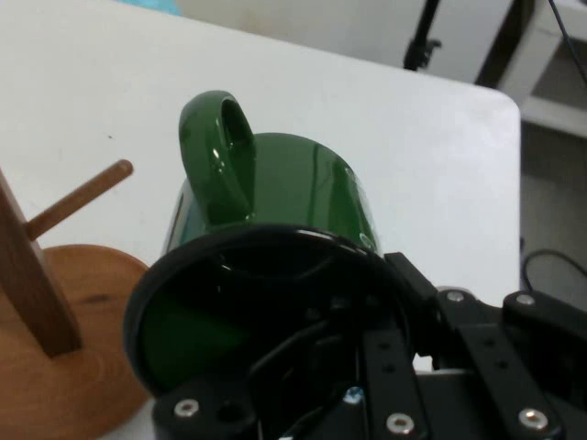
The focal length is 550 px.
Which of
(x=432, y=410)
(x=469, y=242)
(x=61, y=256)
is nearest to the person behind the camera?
(x=432, y=410)

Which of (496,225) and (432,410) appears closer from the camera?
(432,410)

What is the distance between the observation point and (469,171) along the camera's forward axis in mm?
539

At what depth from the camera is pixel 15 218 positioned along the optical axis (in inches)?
10.39

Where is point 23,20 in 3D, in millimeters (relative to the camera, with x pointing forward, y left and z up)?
(596, 288, 212)

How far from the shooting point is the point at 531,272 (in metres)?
1.206

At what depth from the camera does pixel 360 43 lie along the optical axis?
1.028 metres

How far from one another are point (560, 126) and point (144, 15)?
86.9 centimetres

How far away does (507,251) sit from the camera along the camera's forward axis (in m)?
0.488

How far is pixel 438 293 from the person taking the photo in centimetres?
15.2

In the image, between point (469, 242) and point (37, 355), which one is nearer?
point (37, 355)

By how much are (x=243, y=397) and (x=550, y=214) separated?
134.6 cm

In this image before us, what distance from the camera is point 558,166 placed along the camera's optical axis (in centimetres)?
140.8

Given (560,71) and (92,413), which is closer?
(92,413)

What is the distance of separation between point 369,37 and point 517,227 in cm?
61.7

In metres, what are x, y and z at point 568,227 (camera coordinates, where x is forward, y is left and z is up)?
(1.293, -0.633, -0.020)

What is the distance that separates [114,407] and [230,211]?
0.281m

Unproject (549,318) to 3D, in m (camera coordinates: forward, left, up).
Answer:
(0.138, -0.063, -0.025)

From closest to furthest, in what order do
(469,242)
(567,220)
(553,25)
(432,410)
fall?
(432,410) < (469,242) < (553,25) < (567,220)

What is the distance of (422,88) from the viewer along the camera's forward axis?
604 millimetres

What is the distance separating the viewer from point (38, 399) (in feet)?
1.211

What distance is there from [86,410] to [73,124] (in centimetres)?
27.0

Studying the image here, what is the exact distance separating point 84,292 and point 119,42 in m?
0.302
